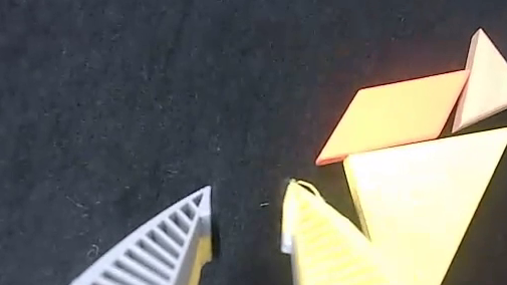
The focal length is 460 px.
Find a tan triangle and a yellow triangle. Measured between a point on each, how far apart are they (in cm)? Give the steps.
Tan triangle: pixel (489, 81), depth ≈ 18.6 cm
Yellow triangle: pixel (423, 197), depth ≈ 16.9 cm
Offset in the image plane ≈ 5.6 cm
Depth offset = 18.6 - 16.9 = 1.7 cm
Distance = √(offset in the image plane² + depth offset²) = √(5.6² + 1.7²) = 5.9 cm
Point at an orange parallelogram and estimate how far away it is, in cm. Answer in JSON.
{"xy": [394, 110], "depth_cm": 18.3}
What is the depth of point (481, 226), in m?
0.170
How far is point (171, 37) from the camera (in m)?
0.194
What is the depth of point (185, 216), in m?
0.120
